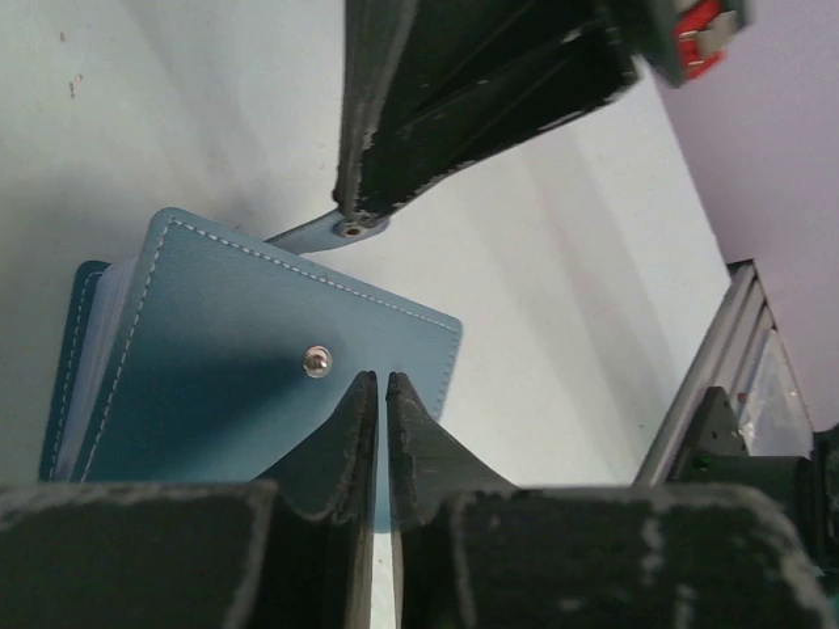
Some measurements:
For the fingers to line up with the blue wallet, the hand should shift 4.5 cm to the left.
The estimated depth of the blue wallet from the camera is 13.3 cm.
